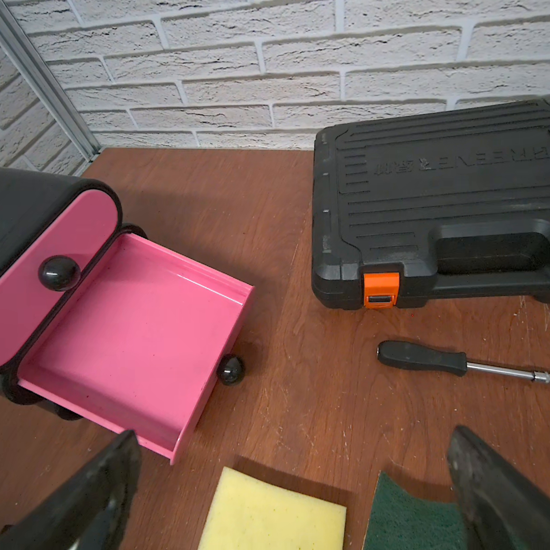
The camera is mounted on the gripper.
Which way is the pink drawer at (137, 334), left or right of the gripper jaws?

left

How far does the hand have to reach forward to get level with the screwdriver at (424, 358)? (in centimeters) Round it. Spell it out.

eighteen centimetres

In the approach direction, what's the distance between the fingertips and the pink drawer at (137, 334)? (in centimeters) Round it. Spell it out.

twenty centimetres

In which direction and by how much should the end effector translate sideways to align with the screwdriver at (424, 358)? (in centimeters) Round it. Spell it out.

right: thirteen centimetres

